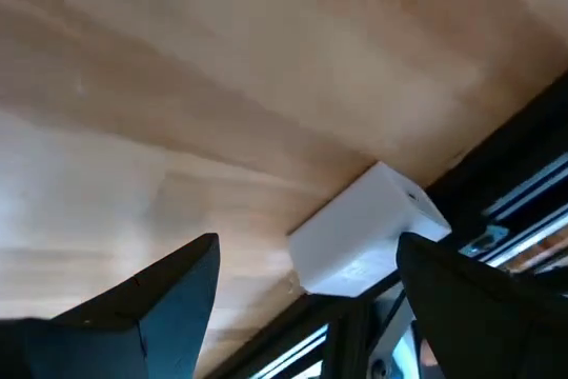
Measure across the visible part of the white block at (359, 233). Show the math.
Physical size ≈ 3.3 cm
Edge pixels: (334, 199), (388, 272)
Size in pixels = √((388 - 334)² + (272 - 199)²) = 91 px
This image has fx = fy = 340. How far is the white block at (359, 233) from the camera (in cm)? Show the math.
Depth = focal length · physical size / size in pixels = 340 · 3.3 / 91 = 12.3 cm
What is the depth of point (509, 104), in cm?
11.6
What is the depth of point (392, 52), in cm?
8.4
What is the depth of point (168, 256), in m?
0.09
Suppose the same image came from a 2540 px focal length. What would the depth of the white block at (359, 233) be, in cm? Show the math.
Depth = focal length · physical size / size in pixels = 2540 · 3.3 / 91 = 92.1 cm
